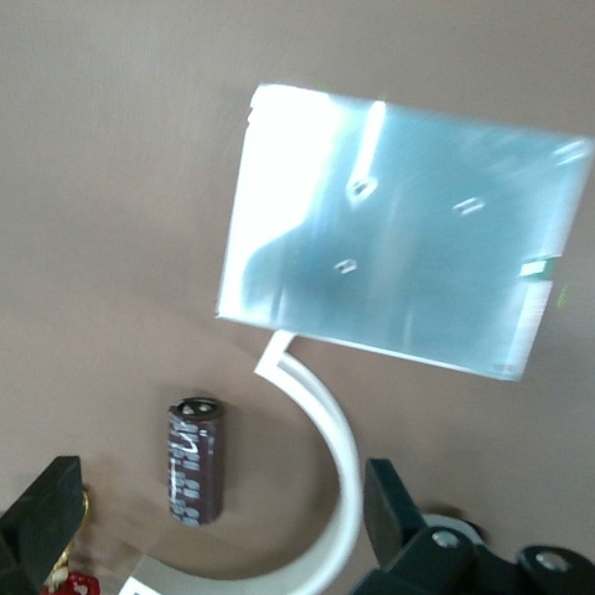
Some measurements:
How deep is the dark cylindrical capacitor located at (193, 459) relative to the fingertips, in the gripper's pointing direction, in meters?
0.083 m
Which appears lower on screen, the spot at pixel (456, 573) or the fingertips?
the spot at pixel (456, 573)
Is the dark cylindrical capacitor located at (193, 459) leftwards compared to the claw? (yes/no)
yes
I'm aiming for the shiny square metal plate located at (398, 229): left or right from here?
right
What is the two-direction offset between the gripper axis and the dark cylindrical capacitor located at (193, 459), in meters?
0.021 m to the left; 0.026 m down
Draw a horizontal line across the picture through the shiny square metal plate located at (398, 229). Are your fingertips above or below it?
below
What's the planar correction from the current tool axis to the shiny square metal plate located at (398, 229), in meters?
0.071 m to the right; 0.089 m up
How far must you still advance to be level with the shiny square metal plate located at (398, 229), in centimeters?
4.4 cm
